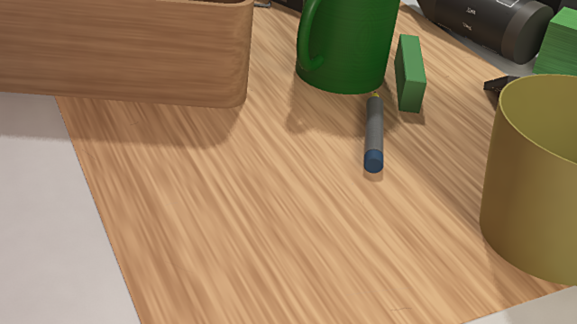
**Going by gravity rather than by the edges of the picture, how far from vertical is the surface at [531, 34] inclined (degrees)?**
Approx. 0 deg

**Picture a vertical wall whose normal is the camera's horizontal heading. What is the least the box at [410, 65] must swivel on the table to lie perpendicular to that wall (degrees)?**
Approx. 1 deg

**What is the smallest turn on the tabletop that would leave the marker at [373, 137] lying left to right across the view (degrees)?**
Approx. 83 deg

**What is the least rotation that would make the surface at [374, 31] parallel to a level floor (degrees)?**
Approx. 90 deg

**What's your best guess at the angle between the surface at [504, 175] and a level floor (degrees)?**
Approx. 83 deg

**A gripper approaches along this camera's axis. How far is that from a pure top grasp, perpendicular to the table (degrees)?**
Approx. 55 deg

